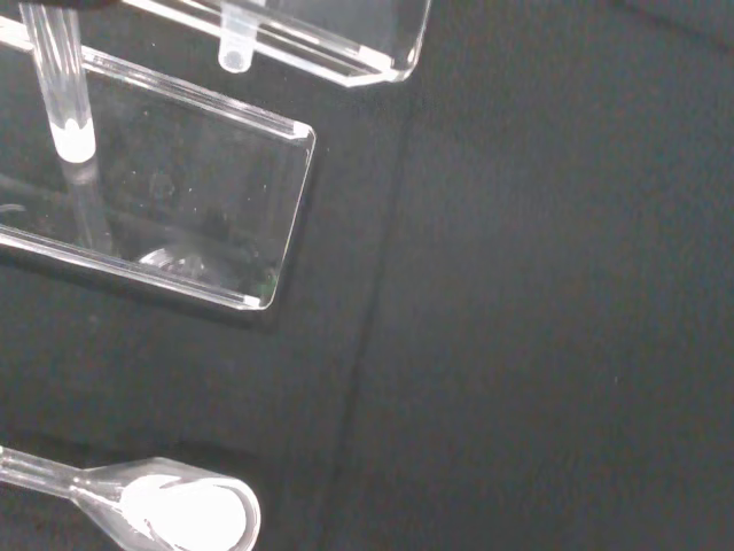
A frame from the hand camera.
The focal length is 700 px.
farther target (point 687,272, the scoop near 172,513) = point 687,272
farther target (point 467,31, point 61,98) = point 467,31
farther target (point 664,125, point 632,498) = point 664,125
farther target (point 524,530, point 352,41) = point 524,530
